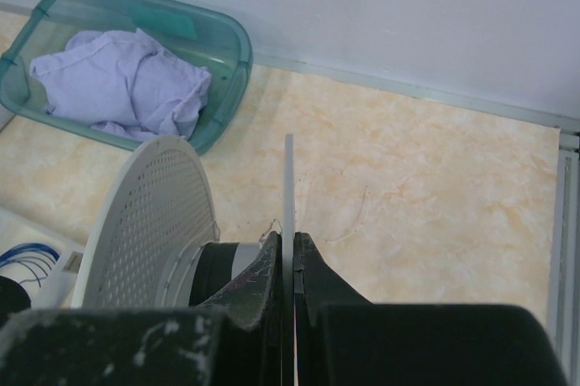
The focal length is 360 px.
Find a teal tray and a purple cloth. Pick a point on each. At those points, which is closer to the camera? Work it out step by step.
Teal tray: pixel (204, 37), depth ≈ 59.4 cm
Purple cloth: pixel (123, 88), depth ≈ 51.7 cm
Compare the depths: 51.7 < 59.4
Closer to the camera: purple cloth
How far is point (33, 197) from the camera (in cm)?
56.4
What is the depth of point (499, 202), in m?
0.54
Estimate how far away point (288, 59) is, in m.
0.63
